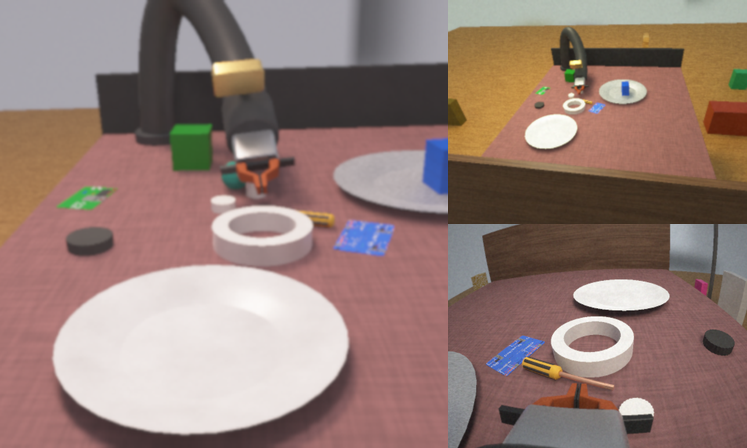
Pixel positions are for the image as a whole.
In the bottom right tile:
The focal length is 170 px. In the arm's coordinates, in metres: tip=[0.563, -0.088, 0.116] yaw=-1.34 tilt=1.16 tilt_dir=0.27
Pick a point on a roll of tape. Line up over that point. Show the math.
Roll of tape: pixel (593, 360)
Where the gripper would land if lowered straight down: (582, 409)
Error right in the image ~ 0.011 m
Error up in the image ~ 0.046 m
Image right, in the arm's axes = (cos(yaw), sin(yaw)) = (cos(-1.34), sin(-1.34)) = (0.229, -0.973)
Image up, in the arm's axes = (-sin(yaw), cos(yaw)) = (0.973, 0.229)
Move = error right * image right + error up * image up = 0.011 * (0.229, -0.973) + 0.046 * (0.973, 0.229) = (0.047, 0.000) m
New position = tip + move = (0.563, -0.088) + (0.047, 0.000) = (0.610, -0.088) m
Distance to move = sqrt(0.047**2 + 0.000**2) = 0.047 m
Lined up before the move (within 0.02 m)? 0.047 >= 0.02, so no
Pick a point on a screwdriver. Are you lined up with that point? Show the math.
Screwdriver: pixel (558, 372)
Where the gripper would land if lowered straight down: (582, 409)
Error right in the image ~ -0.029 m
Error up in the image ~ 0.040 m
Image right, in the arm's axes = (cos(yaw), sin(yaw)) = (cos(-1.34), sin(-1.34)) = (0.229, -0.973)
Image up, in the arm's axes = (-sin(yaw), cos(yaw)) = (0.973, 0.229)
Move = error right * image right + error up * image up = -0.029 * (0.229, -0.973) + 0.040 * (0.973, 0.229) = (0.032, 0.037) m
New position = tip + move = (0.563, -0.088) + (0.032, 0.037) = (0.595, -0.051) m
Distance to move = sqrt(0.032**2 + 0.037**2) = 0.049 m
Lined up (within 0.02 m)? 0.049 >= 0.02, so no
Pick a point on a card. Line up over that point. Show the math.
Card: pixel (514, 355)
Where the gripper would land if lowered straight down: (582, 409)
Error right in the image ~ -0.108 m
Error up in the image ~ 0.087 m
Image right, in the arm's axes = (cos(yaw), sin(yaw)) = (cos(-1.34), sin(-1.34)) = (0.229, -0.973)
Image up, in the arm's axes = (-sin(yaw), cos(yaw)) = (0.973, 0.229)
Move = error right * image right + error up * image up = -0.108 * (0.229, -0.973) + 0.087 * (0.973, 0.229) = (0.060, 0.125) m
New position = tip + move = (0.563, -0.088) + (0.060, 0.125) = (0.623, 0.037) m
Distance to move = sqrt(0.060**2 + 0.125**2) = 0.139 m
Lined up before the move (within 0.02 m)? 0.139 >= 0.02, so no
